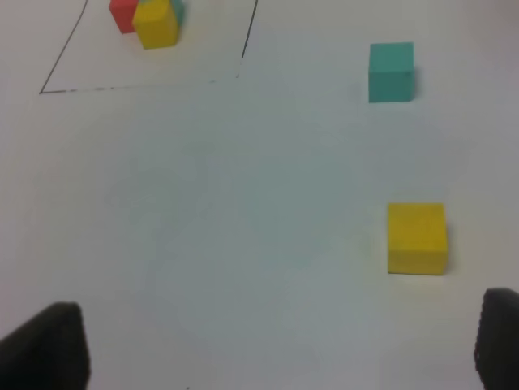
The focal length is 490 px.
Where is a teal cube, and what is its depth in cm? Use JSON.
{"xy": [391, 71], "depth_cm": 43.6}
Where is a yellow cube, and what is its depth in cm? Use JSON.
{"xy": [417, 237], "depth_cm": 33.8}
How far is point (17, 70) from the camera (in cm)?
57.7
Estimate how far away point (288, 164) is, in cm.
43.7
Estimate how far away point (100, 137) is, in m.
0.491
